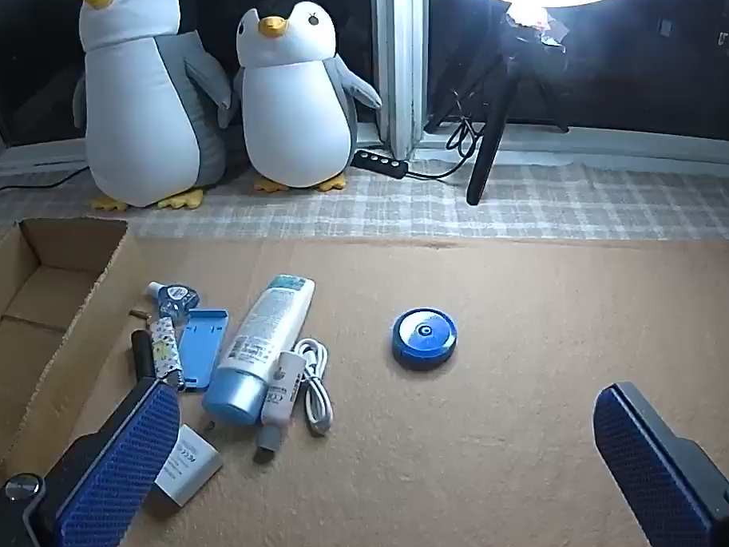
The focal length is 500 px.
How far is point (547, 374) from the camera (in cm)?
35.6
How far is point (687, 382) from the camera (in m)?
0.336
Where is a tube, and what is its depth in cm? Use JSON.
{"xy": [263, 344], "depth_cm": 35.3}
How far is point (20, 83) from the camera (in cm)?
58.9
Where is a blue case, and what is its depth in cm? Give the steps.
Position in the image: (425, 338)
Edges: (391, 339), (456, 339)
Span in the image = 456 - 391 = 65 px
True span ≈ 5.0 cm
Depth = focal length × true span / span in the image = 500 × 5.0 / 65 = 38.5 cm
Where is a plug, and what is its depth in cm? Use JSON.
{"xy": [187, 472], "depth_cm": 27.7}
